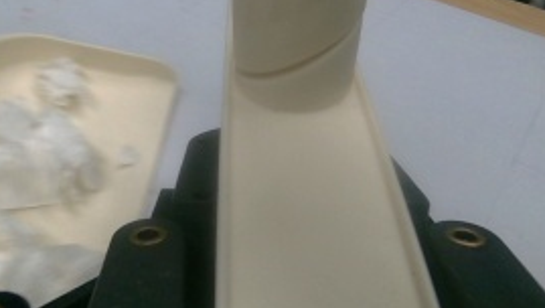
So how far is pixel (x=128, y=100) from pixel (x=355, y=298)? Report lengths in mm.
210

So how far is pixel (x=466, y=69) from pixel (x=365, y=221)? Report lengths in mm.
256

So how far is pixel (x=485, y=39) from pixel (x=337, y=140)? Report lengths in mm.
286

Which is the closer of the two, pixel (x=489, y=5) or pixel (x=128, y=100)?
pixel (x=128, y=100)

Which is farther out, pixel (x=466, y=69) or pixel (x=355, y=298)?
pixel (x=466, y=69)

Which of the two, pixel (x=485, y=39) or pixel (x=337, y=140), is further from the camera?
pixel (x=485, y=39)

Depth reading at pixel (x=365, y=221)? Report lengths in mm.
78

